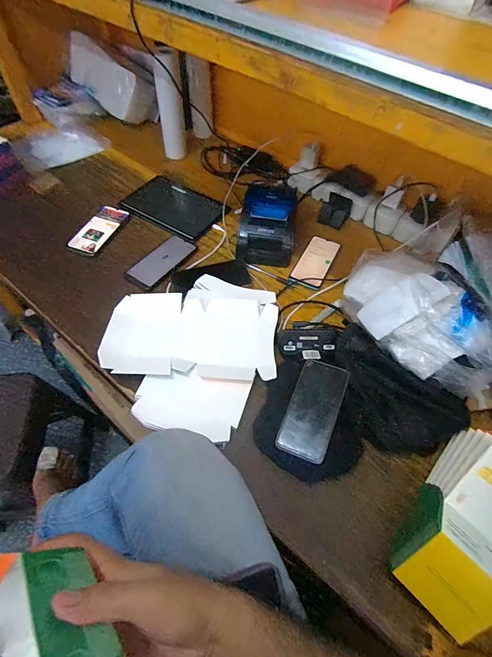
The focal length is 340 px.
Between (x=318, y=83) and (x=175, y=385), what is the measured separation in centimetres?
48.6

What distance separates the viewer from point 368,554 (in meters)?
0.47

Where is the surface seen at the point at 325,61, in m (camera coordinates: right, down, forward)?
(0.103, -0.344, 0.442)

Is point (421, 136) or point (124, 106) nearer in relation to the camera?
point (421, 136)

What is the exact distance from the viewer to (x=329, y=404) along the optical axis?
54.8 centimetres

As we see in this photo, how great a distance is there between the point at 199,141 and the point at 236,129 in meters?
0.18

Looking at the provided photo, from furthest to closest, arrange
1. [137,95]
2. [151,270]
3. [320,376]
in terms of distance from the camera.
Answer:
[137,95]
[151,270]
[320,376]

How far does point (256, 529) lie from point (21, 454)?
2.941 ft

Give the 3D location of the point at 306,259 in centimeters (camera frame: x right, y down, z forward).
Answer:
(13.8, -15.7, 77.8)

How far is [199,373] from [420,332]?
1.194 feet

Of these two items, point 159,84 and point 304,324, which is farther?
point 159,84

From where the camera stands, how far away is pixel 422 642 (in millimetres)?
415

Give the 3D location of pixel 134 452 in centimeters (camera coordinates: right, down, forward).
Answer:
(-15.7, 17.5, 47.1)

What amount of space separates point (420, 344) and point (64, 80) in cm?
125.9

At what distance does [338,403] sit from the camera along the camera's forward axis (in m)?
0.54

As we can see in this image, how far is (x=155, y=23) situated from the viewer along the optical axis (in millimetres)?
542

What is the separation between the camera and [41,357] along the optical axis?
149.0 centimetres

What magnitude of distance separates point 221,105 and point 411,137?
32.45 inches

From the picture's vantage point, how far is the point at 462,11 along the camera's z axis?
600 millimetres

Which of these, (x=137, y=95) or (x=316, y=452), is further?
(x=137, y=95)

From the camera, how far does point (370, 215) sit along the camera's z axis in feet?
2.82

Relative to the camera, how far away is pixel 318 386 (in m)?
0.56

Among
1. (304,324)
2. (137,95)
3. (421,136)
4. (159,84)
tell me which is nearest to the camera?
(421,136)
